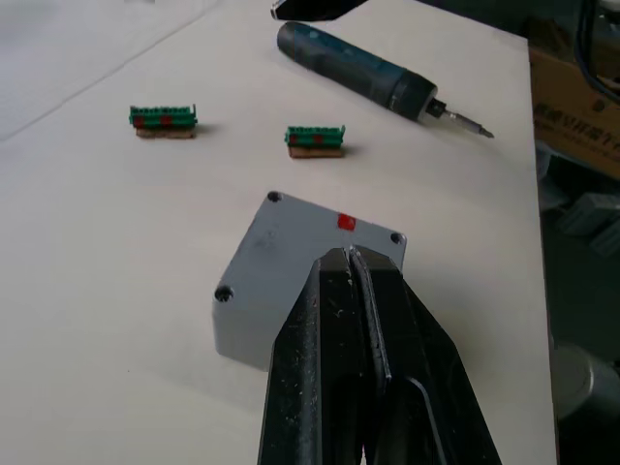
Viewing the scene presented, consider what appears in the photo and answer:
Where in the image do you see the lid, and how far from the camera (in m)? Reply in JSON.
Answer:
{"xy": [292, 250], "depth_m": 0.181}

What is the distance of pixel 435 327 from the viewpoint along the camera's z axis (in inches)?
2.69

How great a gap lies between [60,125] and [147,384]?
0.213 metres

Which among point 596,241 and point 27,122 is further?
point 596,241

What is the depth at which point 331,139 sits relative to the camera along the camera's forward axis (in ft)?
1.016

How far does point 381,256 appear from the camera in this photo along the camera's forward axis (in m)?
0.083

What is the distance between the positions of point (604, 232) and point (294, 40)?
4.574 feet

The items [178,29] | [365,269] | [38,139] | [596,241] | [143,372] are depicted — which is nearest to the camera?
[365,269]

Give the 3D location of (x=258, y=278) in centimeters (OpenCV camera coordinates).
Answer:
(-2.3, 2.1, 16.8)

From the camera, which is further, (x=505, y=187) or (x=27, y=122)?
(x=505, y=187)

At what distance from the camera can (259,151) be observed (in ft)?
1.001

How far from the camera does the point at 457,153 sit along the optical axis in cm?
35.2

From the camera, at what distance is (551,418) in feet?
0.703

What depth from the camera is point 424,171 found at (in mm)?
327

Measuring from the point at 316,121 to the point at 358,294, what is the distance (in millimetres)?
292

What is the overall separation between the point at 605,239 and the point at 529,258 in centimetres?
132.8

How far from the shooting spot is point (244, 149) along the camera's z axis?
30.4 centimetres

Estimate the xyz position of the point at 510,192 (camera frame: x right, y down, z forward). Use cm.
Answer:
(17.5, -3.4, 33.3)
